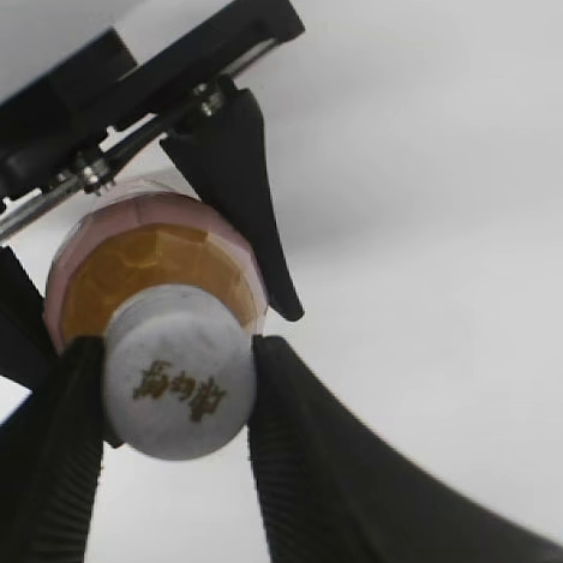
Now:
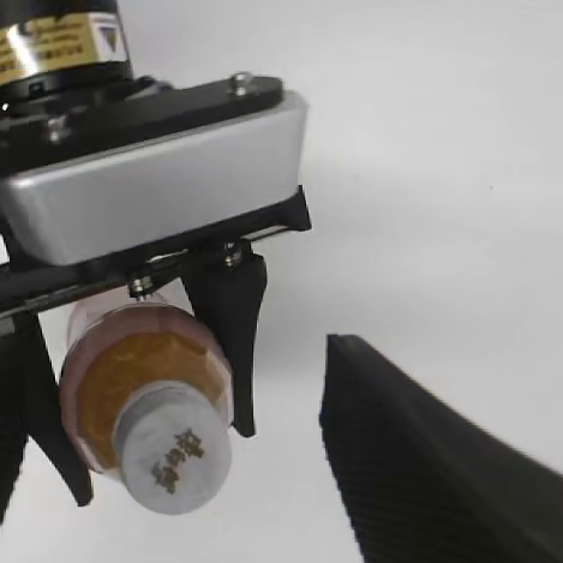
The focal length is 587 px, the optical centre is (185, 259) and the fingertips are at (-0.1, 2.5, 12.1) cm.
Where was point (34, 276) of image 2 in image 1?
out of view
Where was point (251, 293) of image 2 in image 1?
[247, 140]
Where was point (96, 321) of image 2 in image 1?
[71, 236]
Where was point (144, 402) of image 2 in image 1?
[127, 318]
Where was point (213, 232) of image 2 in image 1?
[170, 77]
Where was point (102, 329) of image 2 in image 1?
[75, 243]
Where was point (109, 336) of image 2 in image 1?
[82, 249]
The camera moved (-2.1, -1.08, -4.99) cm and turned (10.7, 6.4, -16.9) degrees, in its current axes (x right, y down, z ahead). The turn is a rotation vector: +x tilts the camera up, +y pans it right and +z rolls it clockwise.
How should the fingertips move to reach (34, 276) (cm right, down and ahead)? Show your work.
Same point in image 1: out of view, so can't triangulate
Depth by eye ≈ 19.0 cm
Right of the camera = (x - centre x) * depth / focal length = (34 - 185) * 19.0 / 587 = -4.9 cm
Down from the camera = (y - centre y) * depth / focal length = (276 - 259) * 19.0 / 587 = 0.6 cm
From the fingertips = (right, down, depth) - fingertips = (-4.9, 0.6, 19.0) - (-0.1, 2.5, 12.1) = (-4.8, -1.9, 6.9) cm
If I closed now, would that point be between the fingertips? no
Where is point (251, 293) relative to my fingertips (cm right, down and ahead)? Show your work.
Same point in image 1: (247, 140)
Lens distortion: small
With the camera's turn undone = (247, 140) rotated by (-10.7, -6.4, 16.9) degrees = (197, 263)
Disparity in x = 197 - 251 = -54 px
Pixels from centre = 197 - 185 = 12 px
Depth = (focal length * move right - pixels from centre * move ahead) / disparity = (587 * (-2.1) - 12 * (-4.99)) / (-54) = (-1232.7 - (-59.88)) / (-54) = -1172.82 / (-54) = 21.7 cm
Right of the camera = (x - centre x) * depth / focal length = (251 - 185) * 21.7 / 587 = 2.4 cm
Down from the camera = (y - centre y) * depth / focal length = (293 - 259) * 21.7 / 587 = 1.3 cm
From the fingertips = (right, down, depth) - fingertips = (2.4, 1.3, 21.7) - (-0.1, 2.5, 12.1) = (2.5, -1.2, 9.6) cm
If I closed now, would that point be between the fingertips? no
